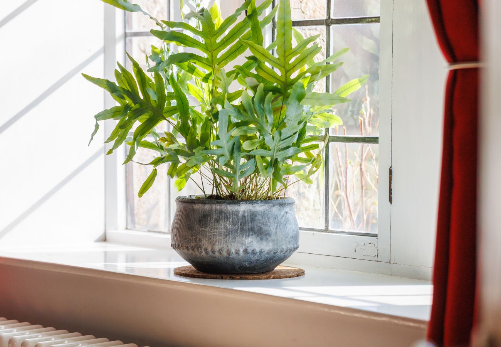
- How far apart are the window glass pane @ [357, 69] and the round wooden trivet @ [262, 275] in real space, point to point (centimetres)? Number only.
= 46
- Which is closer: the point at [48, 67], the gray ceramic pot @ [234, 233]?
= gray ceramic pot @ [234, 233]
- 300 cm: is the window glass pane @ [357, 69] farther than that from the camera?
= Nope.
- Estimate how far from the lens the textured pot rim @ [232, 202] is. In centimetres, please. Number only.
= 142
- Please report the distance between the lens and the round wooden trivet @ [262, 275]. In centimetres, please. Number only.
= 144
